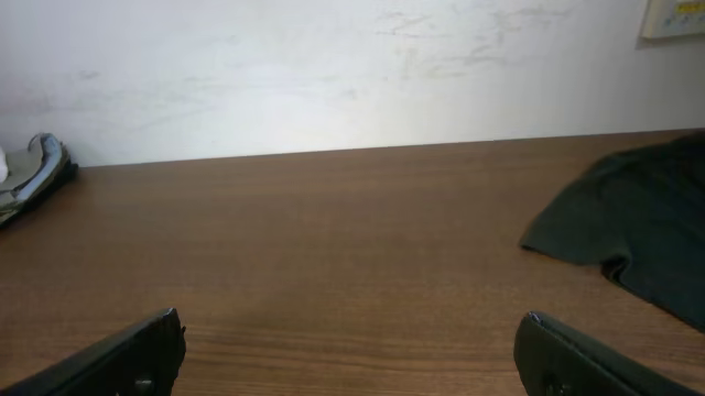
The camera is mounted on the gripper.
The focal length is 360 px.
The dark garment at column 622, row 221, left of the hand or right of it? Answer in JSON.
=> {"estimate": "right"}
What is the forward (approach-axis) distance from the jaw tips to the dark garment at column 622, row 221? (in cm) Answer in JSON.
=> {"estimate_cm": 25.9}
